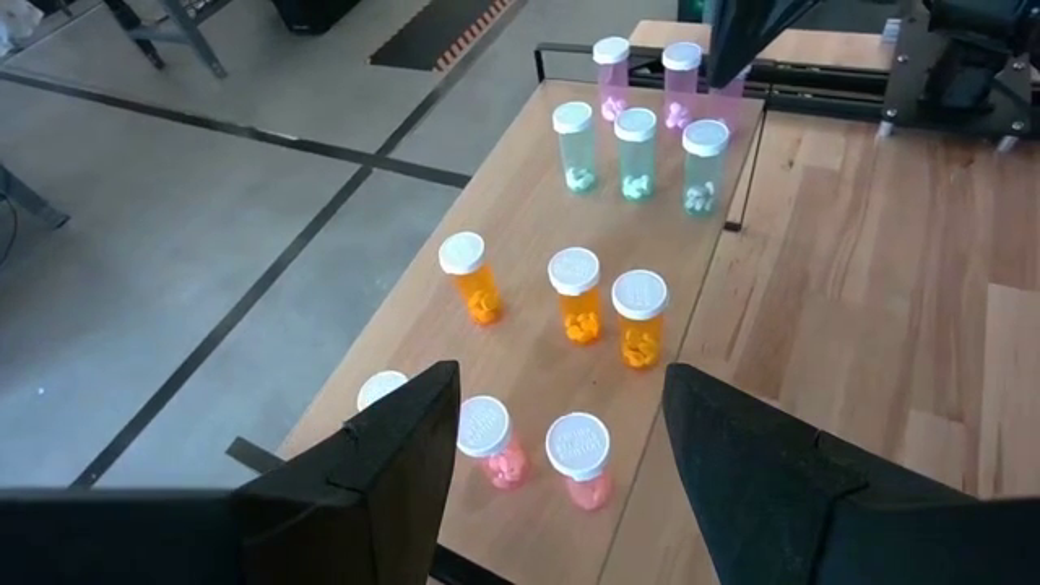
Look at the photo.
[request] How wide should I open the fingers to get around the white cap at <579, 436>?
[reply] 26mm
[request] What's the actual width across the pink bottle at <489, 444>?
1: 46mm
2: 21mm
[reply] 2
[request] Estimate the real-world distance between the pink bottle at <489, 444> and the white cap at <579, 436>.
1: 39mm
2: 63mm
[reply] 1
